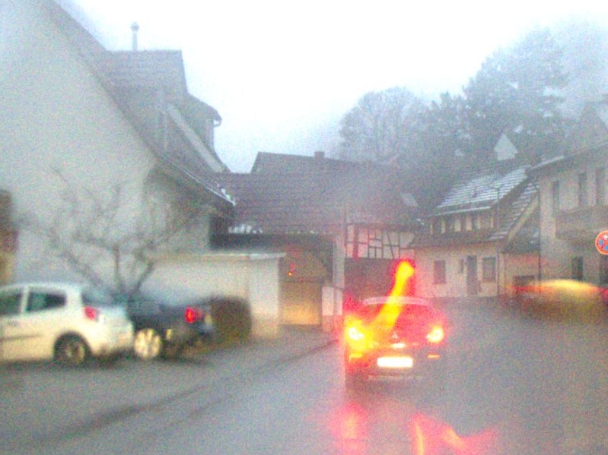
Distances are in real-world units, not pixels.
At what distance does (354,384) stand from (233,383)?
272 centimetres

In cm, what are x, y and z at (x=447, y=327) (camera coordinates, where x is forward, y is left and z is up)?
(1850, -218, -145)

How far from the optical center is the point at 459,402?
18.2 m

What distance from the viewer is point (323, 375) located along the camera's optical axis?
18628mm

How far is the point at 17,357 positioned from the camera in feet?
69.0

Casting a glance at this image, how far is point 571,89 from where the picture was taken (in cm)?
3297

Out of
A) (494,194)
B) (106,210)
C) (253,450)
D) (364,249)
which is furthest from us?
(364,249)

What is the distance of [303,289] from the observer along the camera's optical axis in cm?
5018

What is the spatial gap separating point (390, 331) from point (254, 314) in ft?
48.9

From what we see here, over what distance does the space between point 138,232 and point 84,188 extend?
1.86 metres

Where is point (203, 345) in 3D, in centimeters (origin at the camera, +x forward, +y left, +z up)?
(2358, 192, -218)

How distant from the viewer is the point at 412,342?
60.9 ft

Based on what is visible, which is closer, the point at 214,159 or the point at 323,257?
the point at 323,257

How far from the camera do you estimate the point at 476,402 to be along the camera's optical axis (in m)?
17.9

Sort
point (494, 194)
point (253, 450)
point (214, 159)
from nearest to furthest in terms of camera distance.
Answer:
1. point (253, 450)
2. point (214, 159)
3. point (494, 194)

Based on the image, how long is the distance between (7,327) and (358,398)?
649 cm

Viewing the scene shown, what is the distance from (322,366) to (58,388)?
3958 millimetres

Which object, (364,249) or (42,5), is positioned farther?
(364,249)

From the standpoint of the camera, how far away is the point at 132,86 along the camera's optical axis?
3577 cm

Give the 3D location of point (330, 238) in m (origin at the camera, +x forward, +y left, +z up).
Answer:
(46.32, -1.01, -0.38)

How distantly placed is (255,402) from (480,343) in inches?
148

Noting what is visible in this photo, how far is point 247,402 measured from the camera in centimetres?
1644

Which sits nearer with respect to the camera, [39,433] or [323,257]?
[39,433]
